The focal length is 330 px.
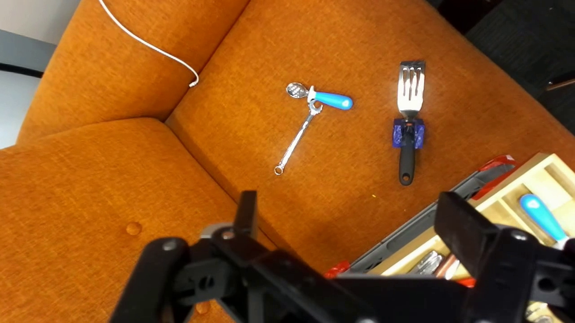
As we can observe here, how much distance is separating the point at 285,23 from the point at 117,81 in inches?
13.89

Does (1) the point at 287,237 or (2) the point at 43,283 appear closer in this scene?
(2) the point at 43,283

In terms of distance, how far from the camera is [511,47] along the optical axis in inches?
38.93

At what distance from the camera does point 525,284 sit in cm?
8.5

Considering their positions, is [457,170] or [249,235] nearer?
[249,235]

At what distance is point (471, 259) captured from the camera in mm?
131

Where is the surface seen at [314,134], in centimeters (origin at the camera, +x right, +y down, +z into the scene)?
(5.4, -5.8, 67.2)

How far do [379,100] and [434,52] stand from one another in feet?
0.414

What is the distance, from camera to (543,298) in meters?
0.116

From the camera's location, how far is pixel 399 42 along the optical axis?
0.611 metres

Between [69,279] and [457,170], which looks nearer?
[69,279]

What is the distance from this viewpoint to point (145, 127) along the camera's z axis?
710 millimetres

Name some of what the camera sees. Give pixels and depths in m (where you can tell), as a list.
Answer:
- silver wrench (297, 139): 0.682 m
- grey crate (399, 237): 0.633 m
- slotted spatula (409, 89): 0.606 m
- white cord (152, 47)

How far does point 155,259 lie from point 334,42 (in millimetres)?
610

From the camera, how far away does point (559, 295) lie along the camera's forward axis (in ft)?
0.372

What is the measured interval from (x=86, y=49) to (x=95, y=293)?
1.477ft

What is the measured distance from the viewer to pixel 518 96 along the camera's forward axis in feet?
1.929

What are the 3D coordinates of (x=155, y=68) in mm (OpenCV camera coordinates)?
(-266, -191, 664)
